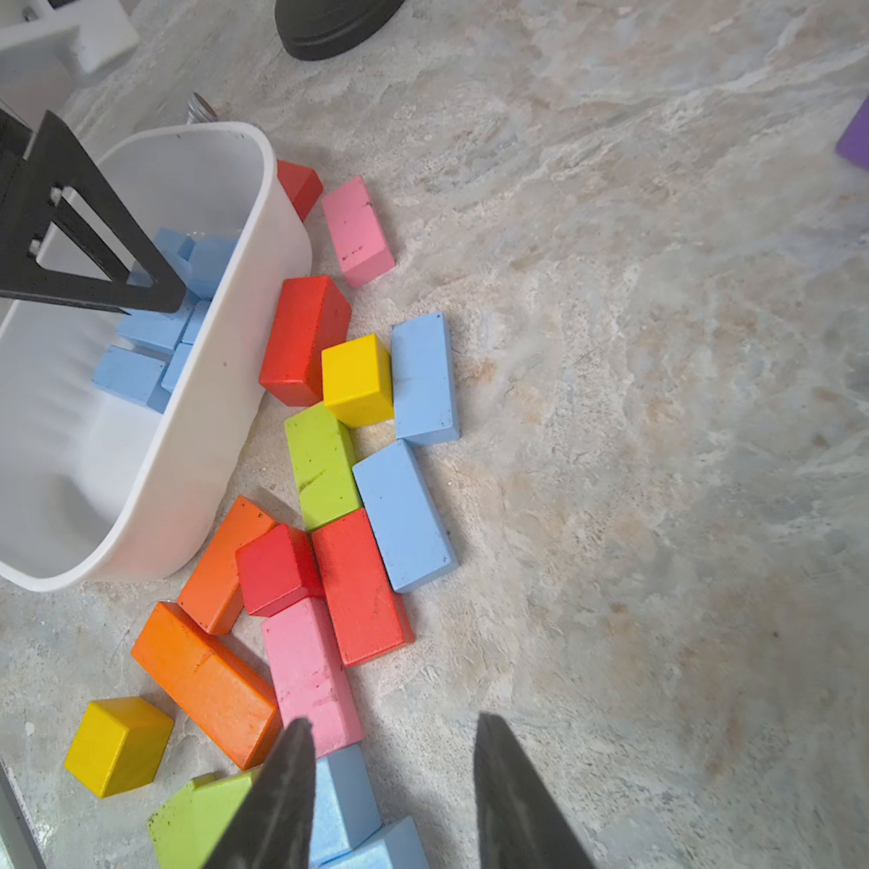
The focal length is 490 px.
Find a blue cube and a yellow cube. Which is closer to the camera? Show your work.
Blue cube: at (346, 791), depth ≈ 18.8 cm
Yellow cube: at (359, 381), depth ≈ 23.5 cm
Compare the depths: 18.8 < 23.5
Answer: blue cube
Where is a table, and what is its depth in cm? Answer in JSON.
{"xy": [775, 526], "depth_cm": 18.2}
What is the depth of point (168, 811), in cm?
21.6
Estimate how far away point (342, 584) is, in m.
0.223
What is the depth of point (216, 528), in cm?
27.5
